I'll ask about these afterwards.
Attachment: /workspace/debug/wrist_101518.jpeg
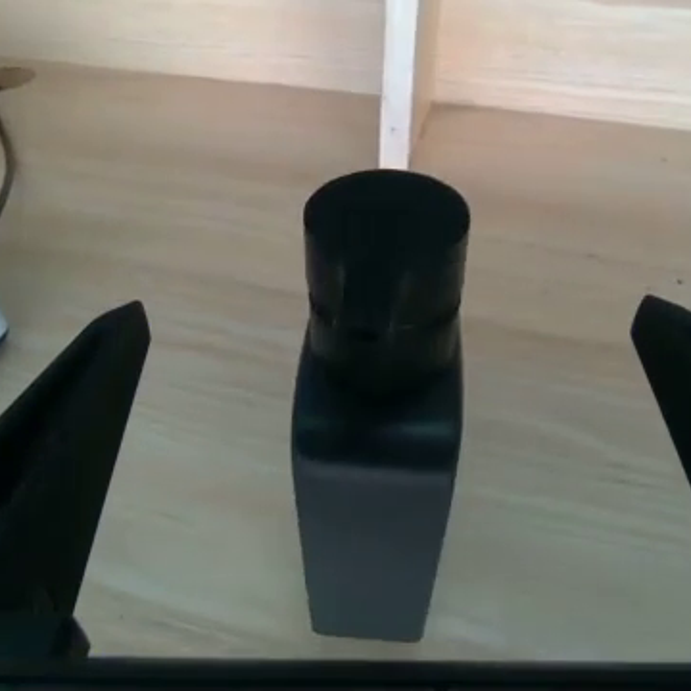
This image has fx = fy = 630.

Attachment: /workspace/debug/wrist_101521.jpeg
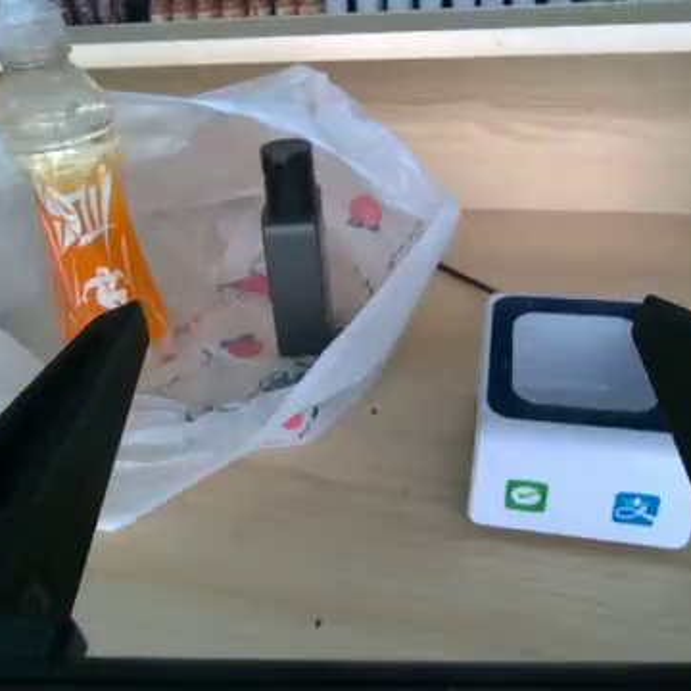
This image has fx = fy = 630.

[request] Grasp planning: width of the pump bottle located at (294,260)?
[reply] Around 1.5 in across.
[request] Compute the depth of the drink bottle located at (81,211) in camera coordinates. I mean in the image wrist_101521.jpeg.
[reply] It's roughly 14.3 in from the lens.
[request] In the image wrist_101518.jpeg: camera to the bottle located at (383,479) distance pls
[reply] 4.8 in from the camera.
